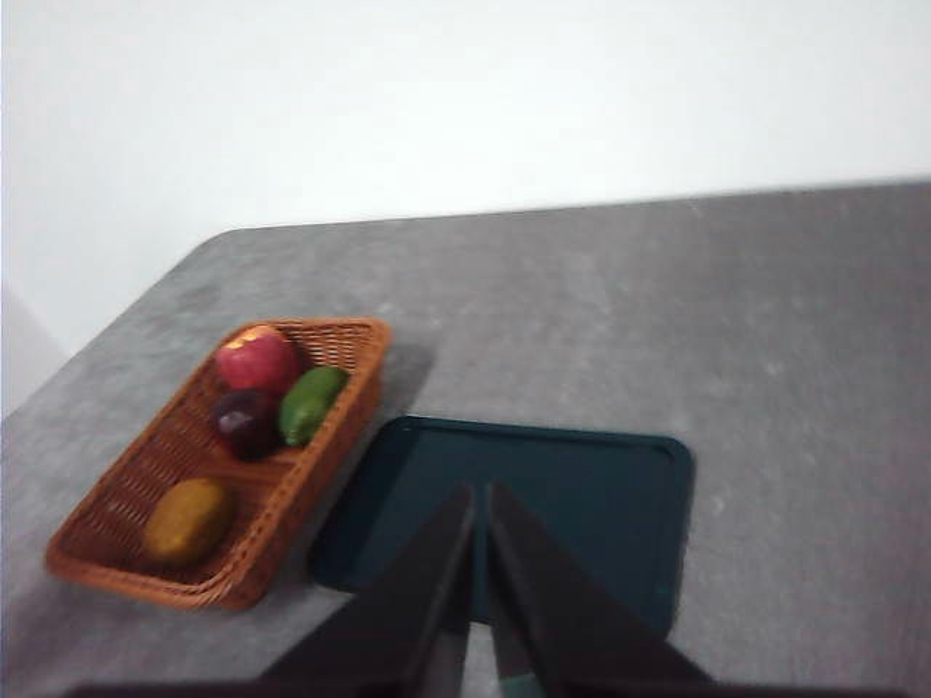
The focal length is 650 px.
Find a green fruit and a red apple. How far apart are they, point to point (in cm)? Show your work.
Green fruit: at (309, 400), depth: about 55.7 cm
Red apple: at (259, 359), depth: about 60.7 cm
Offset in the image plane: about 6.7 cm
Depth offset = 60.7 - 55.7 = 5.0 cm
Total distance = sqrt(offset in the image plane^2 + depth offset^2) = sqrt(6.7^2 + 5.0^2) = 8.4 cm
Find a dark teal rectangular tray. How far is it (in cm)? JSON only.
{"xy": [608, 495], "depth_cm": 47.0}
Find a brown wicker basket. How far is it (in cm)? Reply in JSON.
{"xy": [95, 548], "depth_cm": 52.5}
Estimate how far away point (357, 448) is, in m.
0.584
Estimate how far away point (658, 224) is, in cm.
72.5
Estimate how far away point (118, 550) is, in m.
0.537
